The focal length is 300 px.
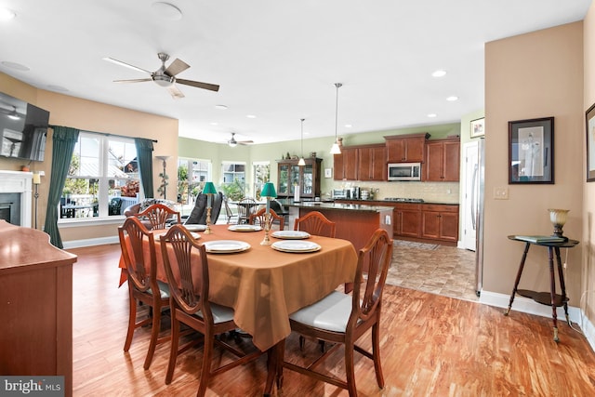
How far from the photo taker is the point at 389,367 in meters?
1.96

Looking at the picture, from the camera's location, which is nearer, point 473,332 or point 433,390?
point 433,390

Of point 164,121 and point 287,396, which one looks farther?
point 164,121

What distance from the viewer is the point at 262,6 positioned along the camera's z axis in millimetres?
2504

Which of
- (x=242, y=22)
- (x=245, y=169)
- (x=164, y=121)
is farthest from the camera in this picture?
(x=245, y=169)

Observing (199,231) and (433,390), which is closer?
(433,390)

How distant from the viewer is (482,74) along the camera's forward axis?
3.85 m

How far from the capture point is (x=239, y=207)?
26.3 ft

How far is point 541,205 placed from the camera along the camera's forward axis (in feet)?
9.19

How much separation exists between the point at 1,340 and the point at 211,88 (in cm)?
299

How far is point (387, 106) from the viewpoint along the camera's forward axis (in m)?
5.34

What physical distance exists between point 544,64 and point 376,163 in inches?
177

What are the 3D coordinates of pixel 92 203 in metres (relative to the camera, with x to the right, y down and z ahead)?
(-3.94, 0.09, 5.68)

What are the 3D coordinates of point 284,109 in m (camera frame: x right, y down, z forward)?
(-0.24, -1.72, 5.69)

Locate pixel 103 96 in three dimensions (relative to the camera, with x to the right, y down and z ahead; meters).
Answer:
(-3.31, -1.75, 5.05)

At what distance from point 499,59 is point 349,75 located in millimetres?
1682

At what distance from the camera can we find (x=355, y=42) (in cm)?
307

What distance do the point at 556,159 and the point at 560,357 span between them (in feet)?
5.57

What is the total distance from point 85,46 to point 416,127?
6330mm

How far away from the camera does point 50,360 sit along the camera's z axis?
108 centimetres

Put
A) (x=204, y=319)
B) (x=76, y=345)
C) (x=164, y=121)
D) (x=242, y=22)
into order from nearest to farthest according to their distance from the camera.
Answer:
1. (x=204, y=319)
2. (x=76, y=345)
3. (x=242, y=22)
4. (x=164, y=121)

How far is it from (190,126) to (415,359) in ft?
22.8

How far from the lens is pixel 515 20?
266 centimetres
